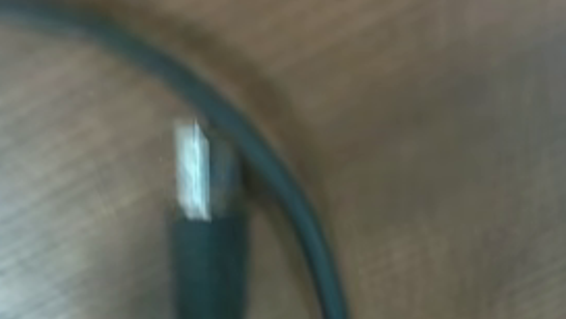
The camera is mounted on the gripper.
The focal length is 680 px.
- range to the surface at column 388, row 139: 11.4cm
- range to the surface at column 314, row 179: 11.5cm
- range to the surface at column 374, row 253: 11.7cm
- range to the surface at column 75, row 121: 11.3cm
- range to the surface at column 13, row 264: 11.6cm
